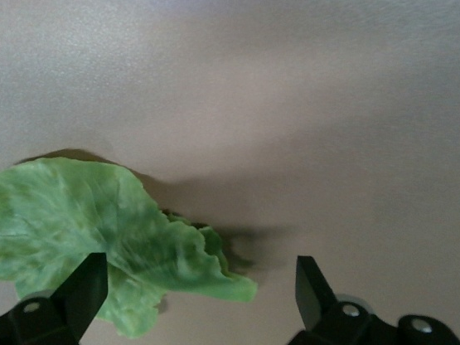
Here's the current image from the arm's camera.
Operator: As the gripper's camera sees it, which way, up or down, to aim at the lettuce near (79, 220)?
a. down
b. up
Robot: b
Operator: Would the gripper have to move left or right to meet the lettuce near (79, 220)?
a. left
b. right
Robot: a
